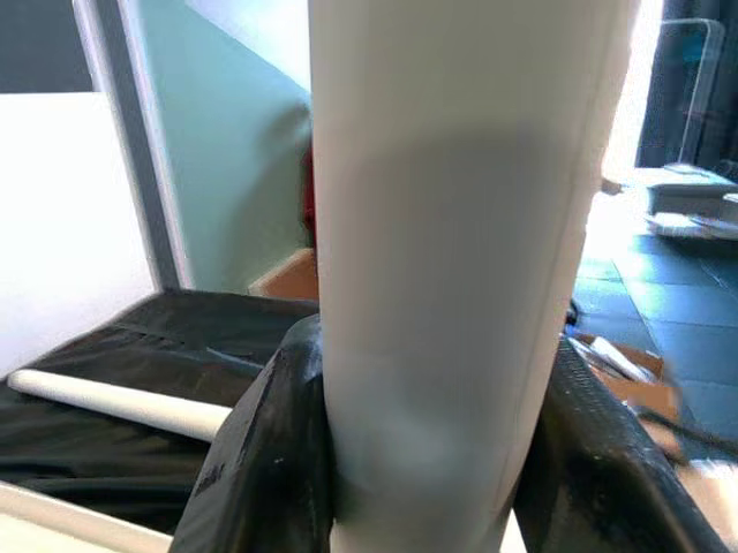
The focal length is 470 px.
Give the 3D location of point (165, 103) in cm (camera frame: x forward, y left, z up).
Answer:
(92.7, 41.8, 35.3)

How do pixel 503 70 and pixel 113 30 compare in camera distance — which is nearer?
pixel 503 70

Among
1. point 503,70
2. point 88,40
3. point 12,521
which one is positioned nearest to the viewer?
point 503,70

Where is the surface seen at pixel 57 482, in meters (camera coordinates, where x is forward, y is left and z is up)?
(0.473, 0.323, -0.207)

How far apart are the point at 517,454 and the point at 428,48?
0.052 meters

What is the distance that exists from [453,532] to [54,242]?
2.764 feet

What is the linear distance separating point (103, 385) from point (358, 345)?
0.652 meters

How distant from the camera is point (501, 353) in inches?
2.16

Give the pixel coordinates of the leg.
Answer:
[461, 278]

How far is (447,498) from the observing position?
2.49 inches

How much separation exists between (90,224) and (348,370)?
87.6cm

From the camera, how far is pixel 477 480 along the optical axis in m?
0.063

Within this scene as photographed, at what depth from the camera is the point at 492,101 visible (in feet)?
0.176

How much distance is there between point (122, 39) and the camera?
2.704 feet

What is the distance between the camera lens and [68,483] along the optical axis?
470 millimetres

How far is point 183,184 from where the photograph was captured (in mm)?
998

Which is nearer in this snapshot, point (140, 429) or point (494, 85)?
point (494, 85)

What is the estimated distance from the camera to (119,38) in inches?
32.23
